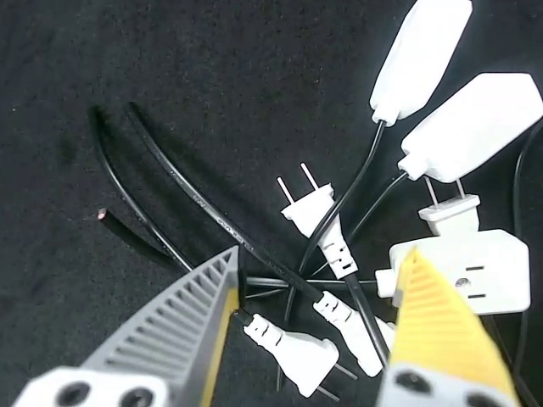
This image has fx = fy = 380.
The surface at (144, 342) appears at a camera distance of 87 millimeters.
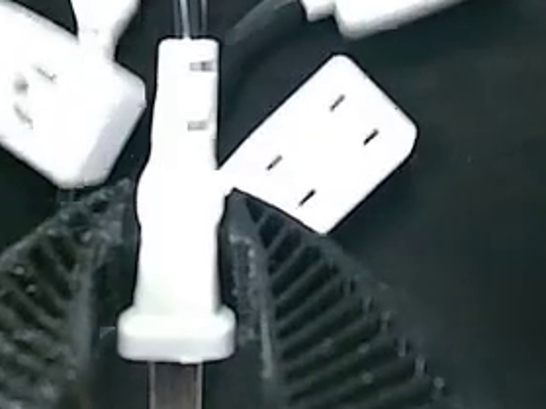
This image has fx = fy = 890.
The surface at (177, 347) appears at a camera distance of 125 millimeters.
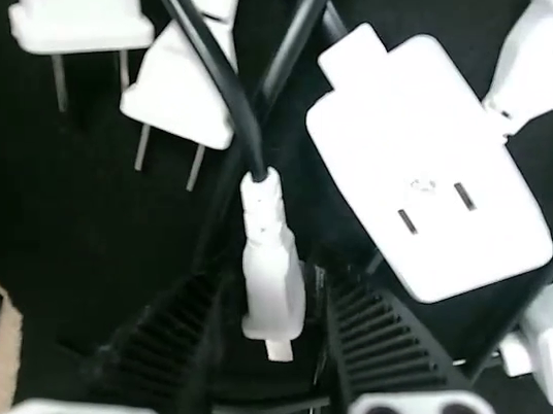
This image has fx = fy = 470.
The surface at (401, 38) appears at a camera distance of 101 millimeters.
